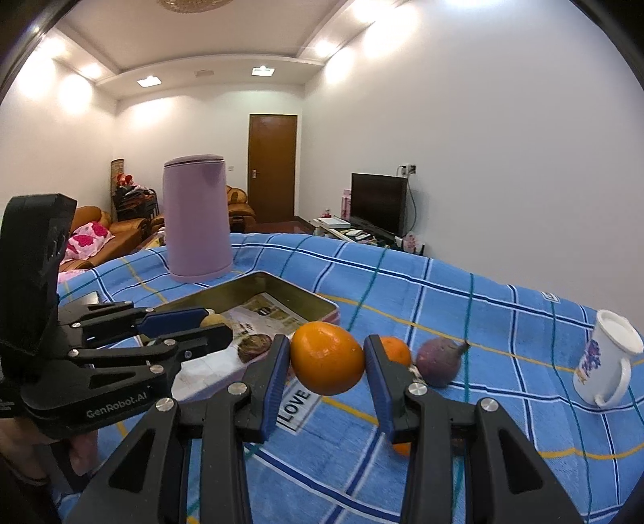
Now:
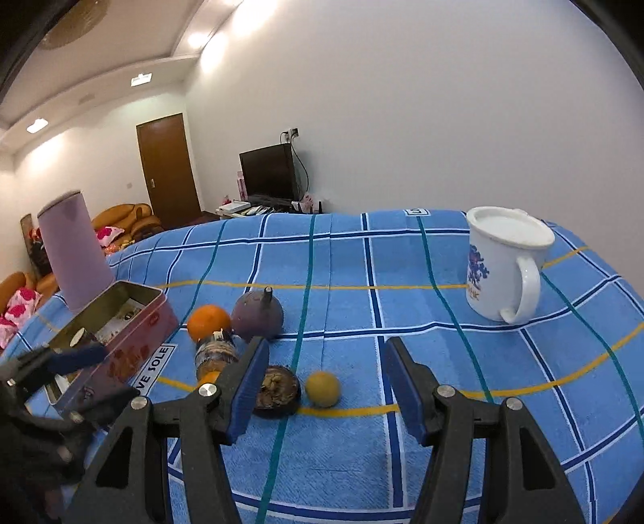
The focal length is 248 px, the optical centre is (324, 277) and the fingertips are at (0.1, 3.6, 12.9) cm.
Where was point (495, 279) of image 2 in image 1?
[602, 371]
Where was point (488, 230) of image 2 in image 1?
[609, 331]
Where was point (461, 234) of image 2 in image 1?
[578, 326]
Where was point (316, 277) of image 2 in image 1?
[472, 334]
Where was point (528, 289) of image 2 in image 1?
[622, 384]
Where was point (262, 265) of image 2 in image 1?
[423, 307]
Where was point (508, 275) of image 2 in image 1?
[611, 370]
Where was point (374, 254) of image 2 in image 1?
[517, 326]
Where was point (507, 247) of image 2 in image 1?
[617, 348]
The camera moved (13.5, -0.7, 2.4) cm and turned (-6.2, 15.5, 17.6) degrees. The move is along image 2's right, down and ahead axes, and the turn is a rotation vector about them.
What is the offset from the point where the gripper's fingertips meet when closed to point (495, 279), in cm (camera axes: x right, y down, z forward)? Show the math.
Match in image 1: (602, 371)
Lens distortion: too large to triangulate
Depth ≈ 19.0 cm
Right of the camera ≈ 15.9 cm
Down from the camera ≈ 0.1 cm
Offset = (right, down, depth) - fingertips = (15.9, 0.1, 19.0) - (0.1, 3.6, 12.9) = (15.8, -3.5, 6.1) cm
Between the fingers? no
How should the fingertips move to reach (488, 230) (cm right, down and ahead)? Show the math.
Match in image 1: (609, 331)
Lens distortion: too large to triangulate
Depth ≈ 18.4 cm
Right of the camera ≈ 14.7 cm
Down from the camera ≈ -4.2 cm
Offset = (right, down, depth) - fingertips = (14.7, -4.2, 18.4) - (0.1, 3.6, 12.9) = (14.6, -7.8, 5.5) cm
Between the fingers? no
